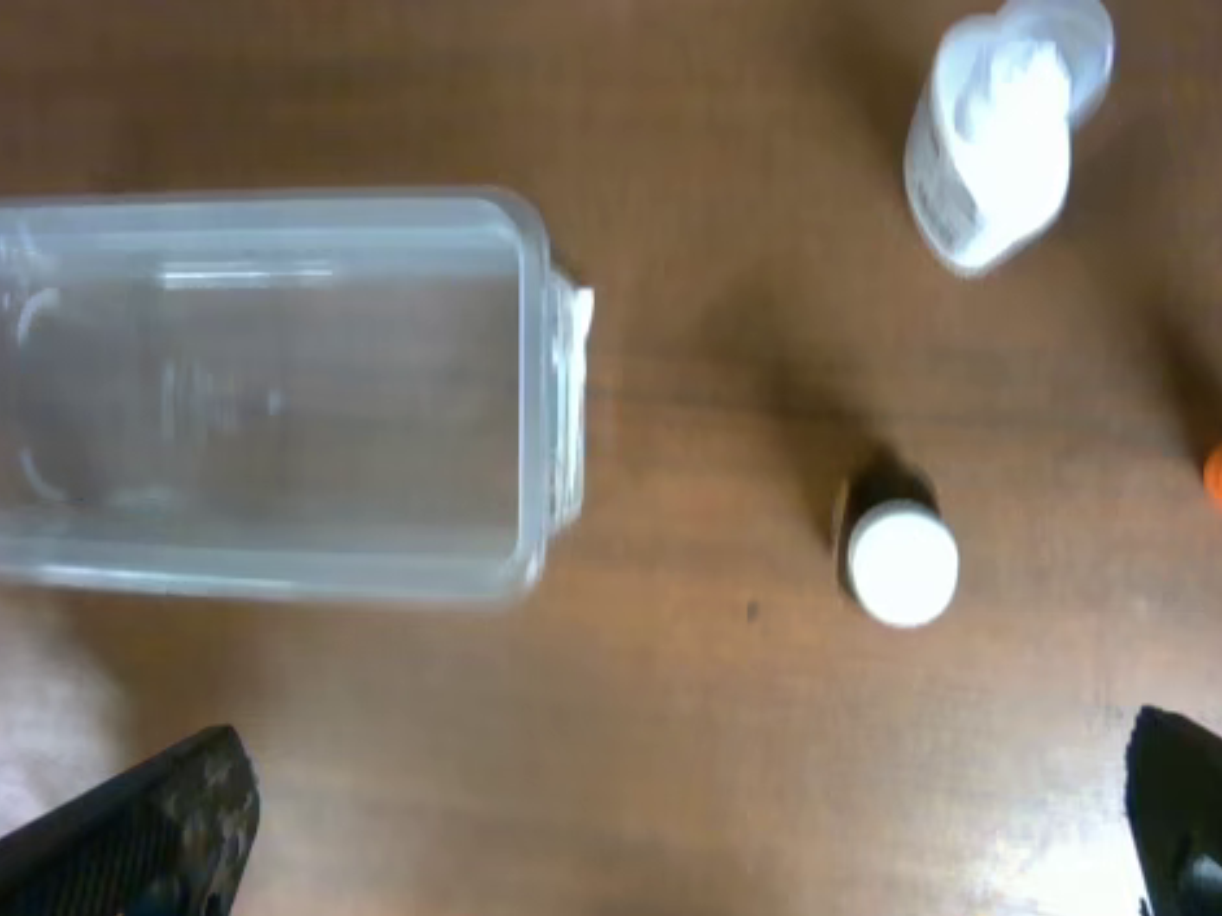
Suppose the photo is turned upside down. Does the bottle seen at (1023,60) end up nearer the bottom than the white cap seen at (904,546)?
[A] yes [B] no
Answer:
A
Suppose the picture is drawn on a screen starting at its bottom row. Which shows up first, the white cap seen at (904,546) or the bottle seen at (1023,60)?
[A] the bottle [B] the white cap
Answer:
B
